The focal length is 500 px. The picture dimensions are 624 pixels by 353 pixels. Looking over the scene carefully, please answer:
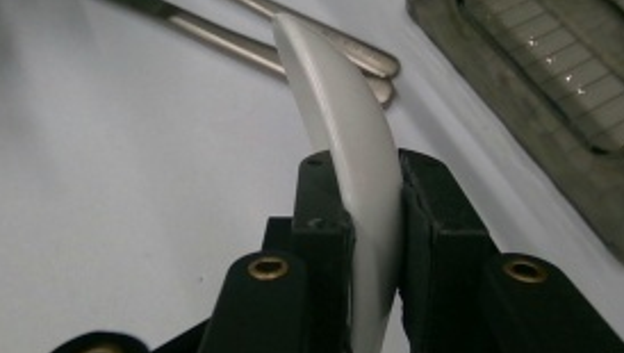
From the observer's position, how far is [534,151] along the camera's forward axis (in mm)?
189

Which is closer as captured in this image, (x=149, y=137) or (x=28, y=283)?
(x=28, y=283)

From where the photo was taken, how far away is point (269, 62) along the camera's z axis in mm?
213

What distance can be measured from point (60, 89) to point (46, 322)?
0.330 ft

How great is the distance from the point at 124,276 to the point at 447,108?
14.2cm

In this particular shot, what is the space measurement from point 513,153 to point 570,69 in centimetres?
4.9

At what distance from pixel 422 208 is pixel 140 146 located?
15.4cm

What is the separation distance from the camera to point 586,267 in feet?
0.569

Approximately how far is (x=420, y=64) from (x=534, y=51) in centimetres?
5.9

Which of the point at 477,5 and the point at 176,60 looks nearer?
the point at 477,5

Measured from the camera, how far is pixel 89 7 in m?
0.238

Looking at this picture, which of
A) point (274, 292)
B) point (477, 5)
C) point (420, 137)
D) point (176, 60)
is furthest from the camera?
point (176, 60)

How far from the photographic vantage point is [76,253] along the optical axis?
0.185m

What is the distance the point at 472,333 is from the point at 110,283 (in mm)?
144

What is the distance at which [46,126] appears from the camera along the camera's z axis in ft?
0.688

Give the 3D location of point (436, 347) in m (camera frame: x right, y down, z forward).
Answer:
(0.018, 0.025, 0.073)

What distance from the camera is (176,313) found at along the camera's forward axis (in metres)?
0.173

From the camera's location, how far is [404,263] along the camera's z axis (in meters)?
0.086

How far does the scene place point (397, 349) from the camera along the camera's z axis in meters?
0.165

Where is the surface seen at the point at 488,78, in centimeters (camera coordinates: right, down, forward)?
(7.0, -3.9, 19.3)

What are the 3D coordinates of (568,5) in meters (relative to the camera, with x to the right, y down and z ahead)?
(0.074, -0.049, 0.139)

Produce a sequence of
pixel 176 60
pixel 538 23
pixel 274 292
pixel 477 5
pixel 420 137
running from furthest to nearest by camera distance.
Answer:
1. pixel 176 60
2. pixel 420 137
3. pixel 477 5
4. pixel 538 23
5. pixel 274 292

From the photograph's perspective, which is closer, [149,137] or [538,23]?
[538,23]
